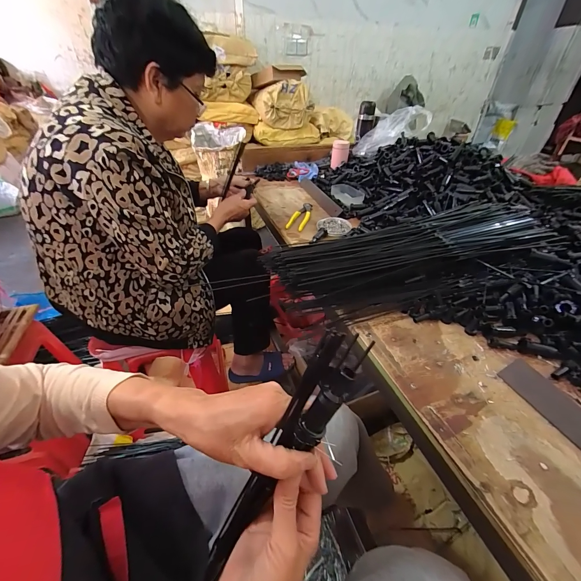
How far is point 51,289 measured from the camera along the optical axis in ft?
2.348

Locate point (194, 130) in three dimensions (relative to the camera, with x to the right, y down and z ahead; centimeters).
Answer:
(-64.5, -108.2, 193.9)

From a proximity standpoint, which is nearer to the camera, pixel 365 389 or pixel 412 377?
pixel 412 377

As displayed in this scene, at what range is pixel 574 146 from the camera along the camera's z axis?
1778 millimetres

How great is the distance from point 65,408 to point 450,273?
2.021ft

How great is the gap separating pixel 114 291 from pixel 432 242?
0.698 meters

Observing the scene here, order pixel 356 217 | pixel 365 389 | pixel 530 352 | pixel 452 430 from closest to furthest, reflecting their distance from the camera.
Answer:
pixel 452 430, pixel 530 352, pixel 356 217, pixel 365 389

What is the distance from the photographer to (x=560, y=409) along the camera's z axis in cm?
37.0

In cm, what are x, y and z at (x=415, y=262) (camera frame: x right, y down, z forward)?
(22.7, -5.1, 52.2)

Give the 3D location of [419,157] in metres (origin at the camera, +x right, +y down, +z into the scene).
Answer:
(0.394, -0.404, 0.873)

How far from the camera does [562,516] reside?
0.287 meters

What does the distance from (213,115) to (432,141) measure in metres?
1.617

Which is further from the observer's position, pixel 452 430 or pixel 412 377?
pixel 412 377

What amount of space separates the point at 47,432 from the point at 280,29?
278.2cm

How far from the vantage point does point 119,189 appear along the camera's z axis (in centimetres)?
54.0

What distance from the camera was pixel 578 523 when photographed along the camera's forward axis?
0.282m

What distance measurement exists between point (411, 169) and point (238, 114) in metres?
1.603

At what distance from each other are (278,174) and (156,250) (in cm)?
63.0

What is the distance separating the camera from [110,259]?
25.35 inches

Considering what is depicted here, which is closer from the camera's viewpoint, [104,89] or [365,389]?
[104,89]

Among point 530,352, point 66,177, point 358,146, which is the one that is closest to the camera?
point 530,352

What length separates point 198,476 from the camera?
38.6cm

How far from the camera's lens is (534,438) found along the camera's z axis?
0.346 metres
